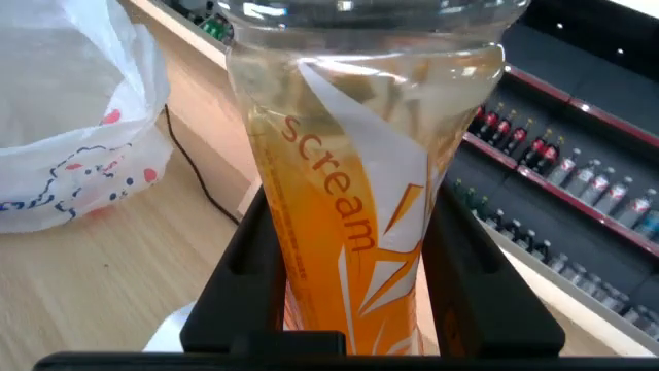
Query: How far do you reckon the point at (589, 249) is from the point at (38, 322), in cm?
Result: 196.7 cm
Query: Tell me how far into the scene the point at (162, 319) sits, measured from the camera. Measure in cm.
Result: 27.1 cm
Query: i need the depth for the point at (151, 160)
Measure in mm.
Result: 368 mm
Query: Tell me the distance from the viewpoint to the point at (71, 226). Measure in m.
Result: 0.302 m
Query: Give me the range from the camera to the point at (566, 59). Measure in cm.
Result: 183.5 cm
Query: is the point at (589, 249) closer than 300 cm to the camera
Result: Yes
